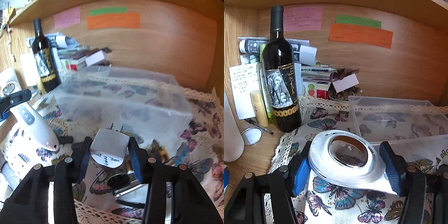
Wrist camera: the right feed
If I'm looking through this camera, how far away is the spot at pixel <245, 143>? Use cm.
25.4
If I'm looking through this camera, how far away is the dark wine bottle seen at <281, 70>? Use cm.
22.4
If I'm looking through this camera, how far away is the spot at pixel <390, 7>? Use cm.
24.3
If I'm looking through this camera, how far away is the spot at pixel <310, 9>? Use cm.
29.6
